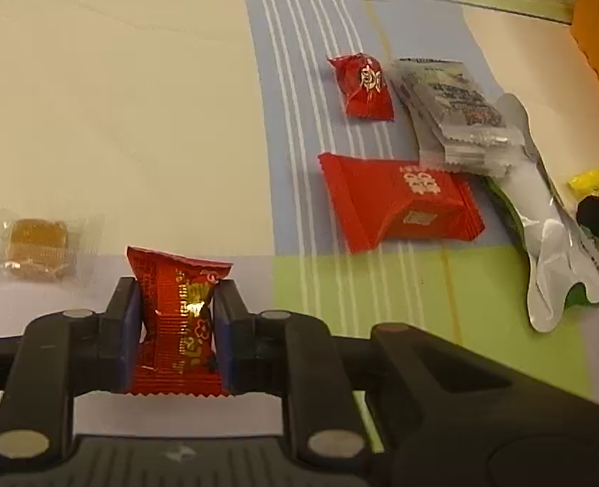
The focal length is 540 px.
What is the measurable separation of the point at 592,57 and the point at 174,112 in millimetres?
303

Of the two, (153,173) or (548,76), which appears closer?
(153,173)

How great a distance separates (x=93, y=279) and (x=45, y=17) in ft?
0.490

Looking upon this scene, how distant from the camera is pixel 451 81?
248 millimetres

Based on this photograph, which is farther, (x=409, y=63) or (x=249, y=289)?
(x=409, y=63)

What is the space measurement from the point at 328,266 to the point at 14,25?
197mm

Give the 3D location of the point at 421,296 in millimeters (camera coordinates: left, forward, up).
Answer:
(-52, 222, -23)

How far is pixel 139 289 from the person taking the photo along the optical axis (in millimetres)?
142

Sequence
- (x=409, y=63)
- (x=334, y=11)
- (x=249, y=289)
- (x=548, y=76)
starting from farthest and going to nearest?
(x=548, y=76), (x=334, y=11), (x=409, y=63), (x=249, y=289)

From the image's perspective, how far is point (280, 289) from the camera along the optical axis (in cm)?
20.8

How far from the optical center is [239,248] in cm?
21.1

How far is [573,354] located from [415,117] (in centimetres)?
13.6

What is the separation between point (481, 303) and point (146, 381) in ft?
0.490

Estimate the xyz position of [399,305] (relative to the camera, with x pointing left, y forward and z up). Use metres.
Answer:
(-0.041, 0.218, -0.026)

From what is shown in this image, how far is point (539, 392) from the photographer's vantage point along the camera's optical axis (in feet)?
0.250

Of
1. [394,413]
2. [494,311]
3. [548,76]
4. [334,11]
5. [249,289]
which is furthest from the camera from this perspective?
[548,76]

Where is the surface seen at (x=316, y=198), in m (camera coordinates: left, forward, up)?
(-0.007, 0.231, 0.019)

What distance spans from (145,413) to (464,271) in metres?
0.145

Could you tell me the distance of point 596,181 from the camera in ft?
0.894

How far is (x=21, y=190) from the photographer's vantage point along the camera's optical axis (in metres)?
0.196

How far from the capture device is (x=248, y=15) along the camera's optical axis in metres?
0.273

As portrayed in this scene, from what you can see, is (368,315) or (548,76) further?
(548,76)

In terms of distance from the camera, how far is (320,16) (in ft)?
0.940
